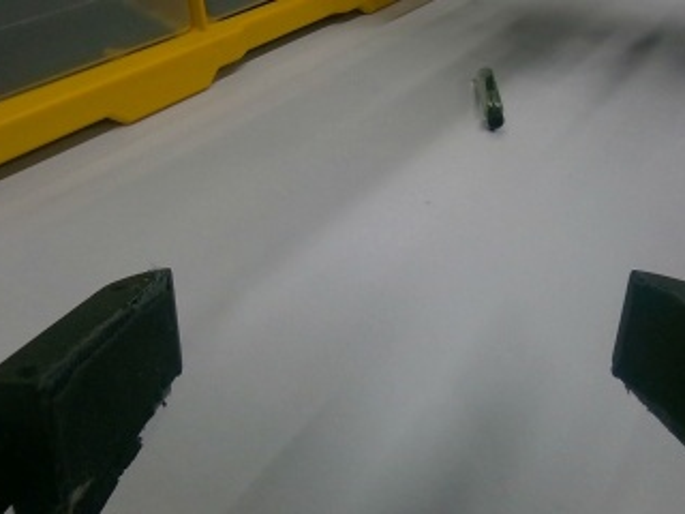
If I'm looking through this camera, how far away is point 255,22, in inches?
10.2 inches
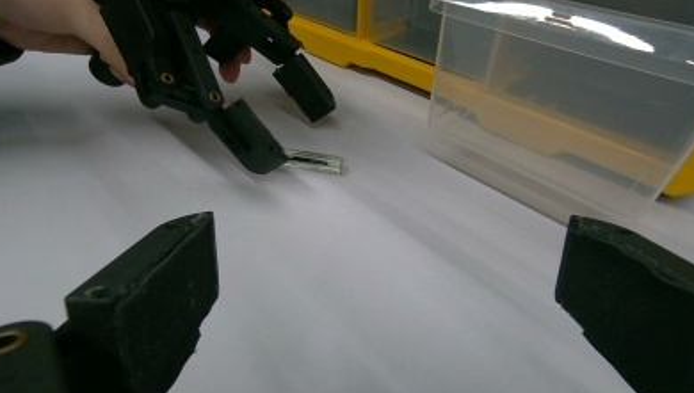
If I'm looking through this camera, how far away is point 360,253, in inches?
7.3 inches
